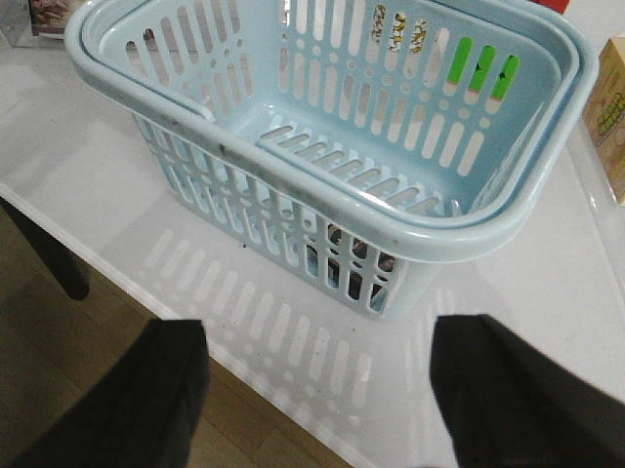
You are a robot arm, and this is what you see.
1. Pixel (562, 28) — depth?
0.329 meters.
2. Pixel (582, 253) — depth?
0.446 meters.
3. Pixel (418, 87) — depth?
0.419 meters.
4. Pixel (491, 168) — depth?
0.416 meters.
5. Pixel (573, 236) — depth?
0.457 meters.
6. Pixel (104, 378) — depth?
0.088 meters.
